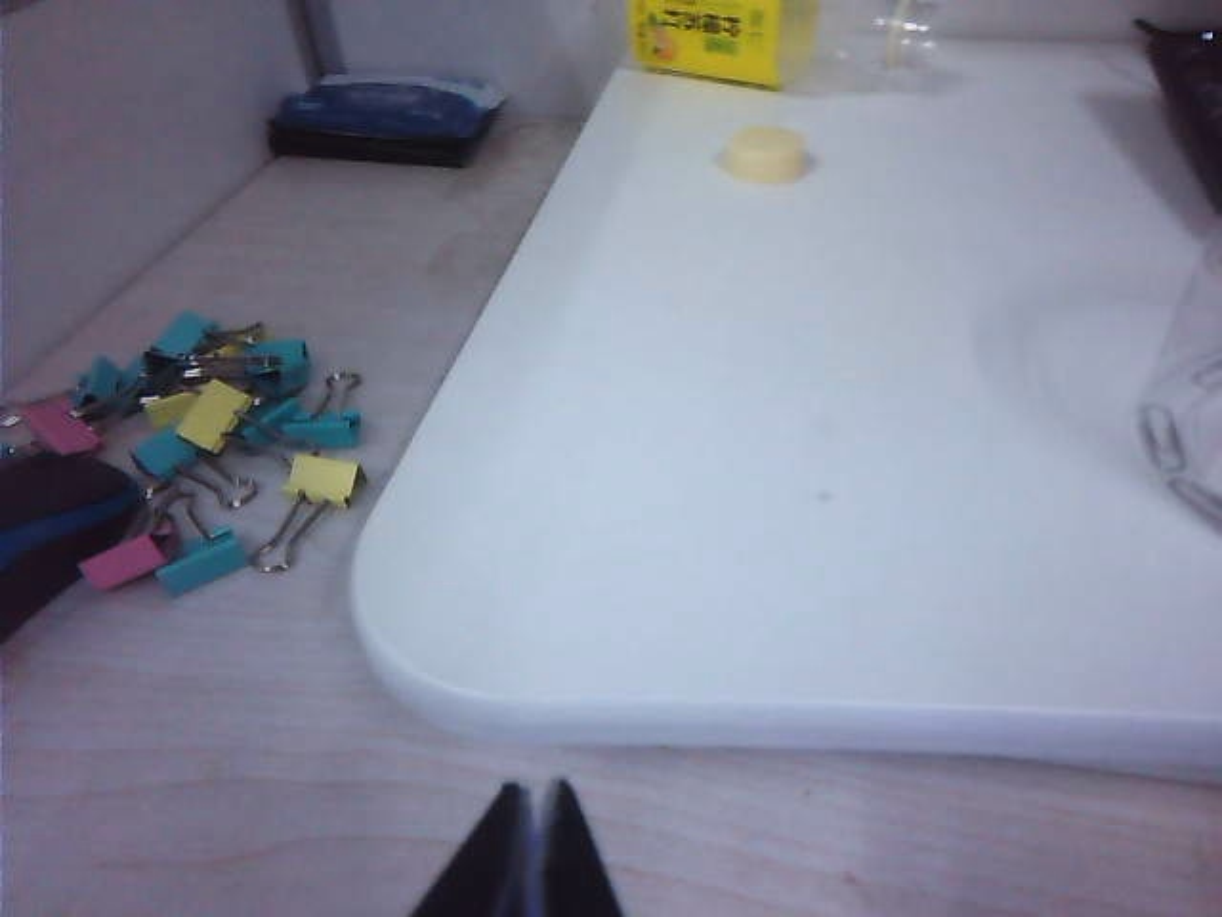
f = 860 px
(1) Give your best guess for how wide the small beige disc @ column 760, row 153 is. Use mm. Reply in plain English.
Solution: Edge to edge, the small beige disc @ column 760, row 153 spans 34 mm.
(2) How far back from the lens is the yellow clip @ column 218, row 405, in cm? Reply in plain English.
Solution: The yellow clip @ column 218, row 405 lies at roughly 32.8 cm from the camera.
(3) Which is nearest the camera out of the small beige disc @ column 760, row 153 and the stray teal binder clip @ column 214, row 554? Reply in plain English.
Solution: Looking at the small beige disc @ column 760, row 153 and the stray teal binder clip @ column 214, row 554, what sits nearer the lens is the stray teal binder clip.
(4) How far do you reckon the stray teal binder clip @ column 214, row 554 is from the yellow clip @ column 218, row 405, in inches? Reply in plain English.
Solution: The distance from the stray teal binder clip @ column 214, row 554 to the yellow clip @ column 218, row 405 is 2.8 in.
